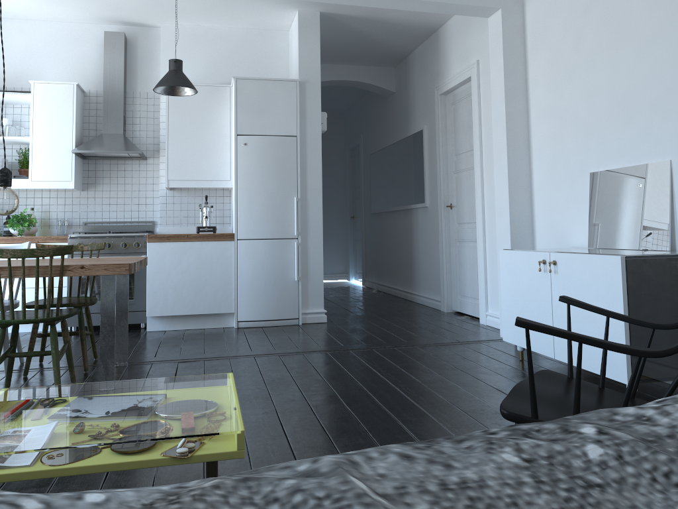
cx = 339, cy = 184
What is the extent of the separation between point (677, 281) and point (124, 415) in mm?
7416

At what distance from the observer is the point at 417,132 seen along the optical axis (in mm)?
7064

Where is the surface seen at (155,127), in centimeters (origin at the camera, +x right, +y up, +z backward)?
(-195, 61, -620)

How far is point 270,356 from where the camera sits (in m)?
4.12

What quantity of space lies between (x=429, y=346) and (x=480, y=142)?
6.69ft

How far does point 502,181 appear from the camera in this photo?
4.68 metres

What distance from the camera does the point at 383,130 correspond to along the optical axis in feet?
27.8

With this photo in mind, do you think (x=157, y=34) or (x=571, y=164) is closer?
(x=571, y=164)

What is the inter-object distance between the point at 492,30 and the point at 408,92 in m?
2.62

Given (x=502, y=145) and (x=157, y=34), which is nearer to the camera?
(x=502, y=145)

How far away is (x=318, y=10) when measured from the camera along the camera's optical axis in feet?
19.3

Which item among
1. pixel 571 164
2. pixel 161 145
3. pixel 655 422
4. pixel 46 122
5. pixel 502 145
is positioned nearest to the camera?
pixel 655 422

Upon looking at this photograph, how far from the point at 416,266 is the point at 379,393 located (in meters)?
4.06

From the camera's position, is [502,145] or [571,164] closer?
[571,164]

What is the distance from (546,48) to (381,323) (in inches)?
113

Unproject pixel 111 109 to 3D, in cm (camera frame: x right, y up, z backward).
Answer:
(-231, 76, -593)

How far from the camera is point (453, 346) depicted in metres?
4.40

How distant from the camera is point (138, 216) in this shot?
20.0 feet

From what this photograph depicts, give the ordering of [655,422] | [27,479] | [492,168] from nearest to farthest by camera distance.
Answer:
[655,422], [27,479], [492,168]

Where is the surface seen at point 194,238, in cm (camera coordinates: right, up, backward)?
(-134, -50, -538)

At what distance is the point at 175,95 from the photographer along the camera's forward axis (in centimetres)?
535

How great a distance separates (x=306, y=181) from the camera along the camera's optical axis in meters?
5.74

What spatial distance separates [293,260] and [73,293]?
79.3 inches
